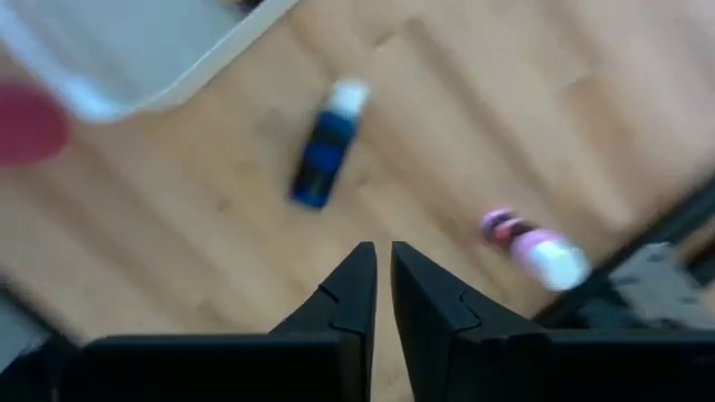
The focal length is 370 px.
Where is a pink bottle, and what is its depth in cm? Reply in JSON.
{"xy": [536, 248], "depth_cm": 24.0}
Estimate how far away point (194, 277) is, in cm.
31.8
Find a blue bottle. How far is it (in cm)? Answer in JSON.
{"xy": [323, 151], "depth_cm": 27.2}
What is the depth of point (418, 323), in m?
0.079
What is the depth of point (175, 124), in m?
0.292
